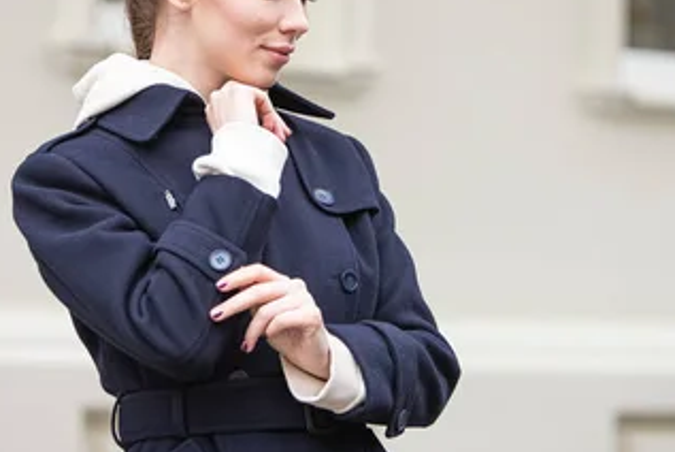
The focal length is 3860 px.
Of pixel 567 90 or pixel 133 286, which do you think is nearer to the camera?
pixel 133 286

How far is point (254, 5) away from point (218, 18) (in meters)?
0.07

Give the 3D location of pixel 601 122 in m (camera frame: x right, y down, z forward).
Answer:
(0.83, -0.32, 12.14)

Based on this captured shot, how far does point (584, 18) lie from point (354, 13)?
1.18 m

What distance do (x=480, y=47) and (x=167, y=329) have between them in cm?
728

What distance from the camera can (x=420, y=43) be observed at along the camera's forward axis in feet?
37.6

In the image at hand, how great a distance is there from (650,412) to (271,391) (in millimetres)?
7460

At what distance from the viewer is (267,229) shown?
4.65 metres

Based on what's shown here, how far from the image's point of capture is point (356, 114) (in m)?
11.2

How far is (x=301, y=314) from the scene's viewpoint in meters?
4.44

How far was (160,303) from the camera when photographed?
4.45 metres

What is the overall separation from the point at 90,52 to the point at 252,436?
5798 millimetres

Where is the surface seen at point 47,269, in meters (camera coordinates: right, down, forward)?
(-0.35, 0.05, 4.66)

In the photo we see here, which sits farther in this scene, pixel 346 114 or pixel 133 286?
pixel 346 114

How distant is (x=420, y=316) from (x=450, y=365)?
83 millimetres

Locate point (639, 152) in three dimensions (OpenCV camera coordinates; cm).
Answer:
(96, -23, 1228)

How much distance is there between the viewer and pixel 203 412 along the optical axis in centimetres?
470

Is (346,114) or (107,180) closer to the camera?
(107,180)

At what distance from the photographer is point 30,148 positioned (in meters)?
10.3

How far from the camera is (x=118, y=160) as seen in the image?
475 centimetres

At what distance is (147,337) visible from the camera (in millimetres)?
4459
